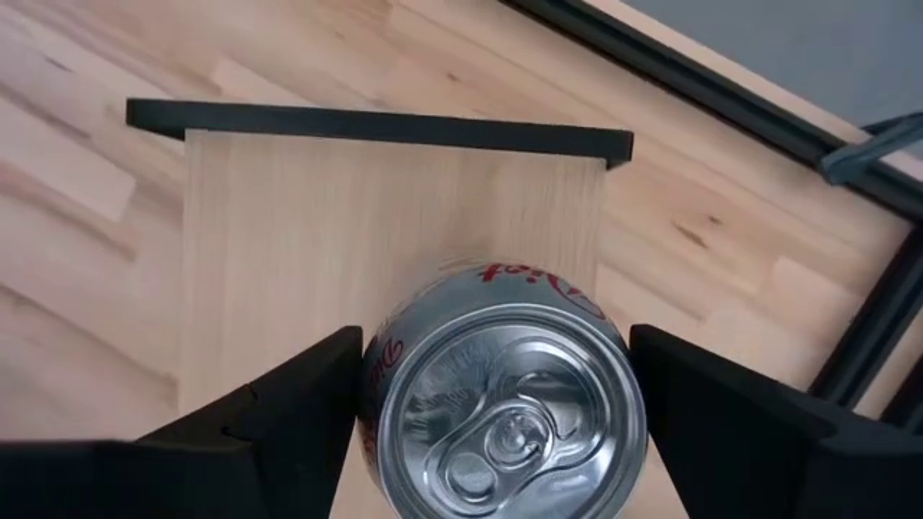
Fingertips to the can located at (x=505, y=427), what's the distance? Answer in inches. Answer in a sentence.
The gap between the jaw tips and the can located at (x=505, y=427) is about 0.9 inches.
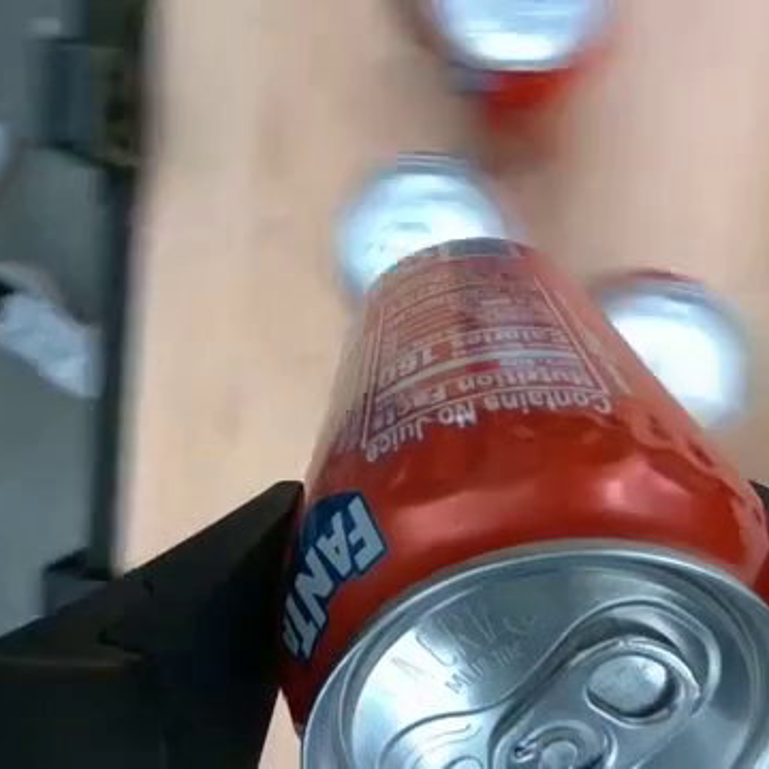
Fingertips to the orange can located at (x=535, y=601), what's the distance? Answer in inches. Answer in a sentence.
The gap between the jaw tips and the orange can located at (x=535, y=601) is about 1.6 inches.
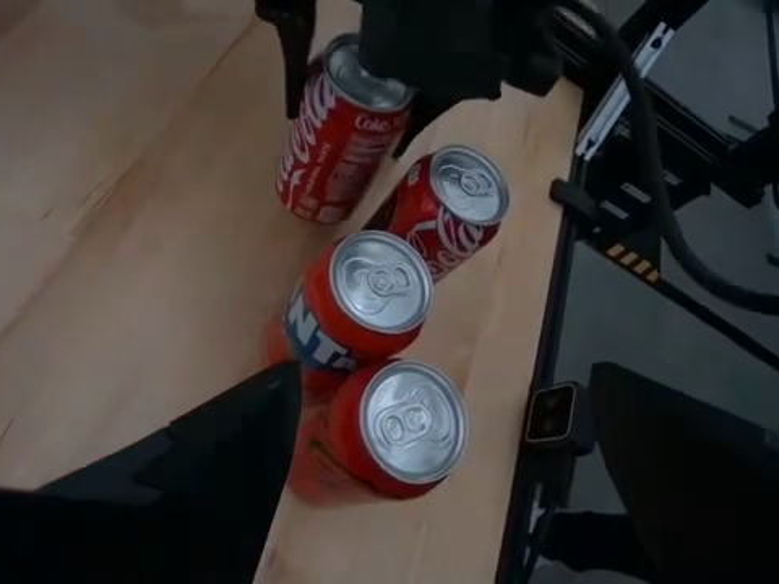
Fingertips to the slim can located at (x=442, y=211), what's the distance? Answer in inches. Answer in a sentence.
The gap between the jaw tips and the slim can located at (x=442, y=211) is about 7.7 inches.
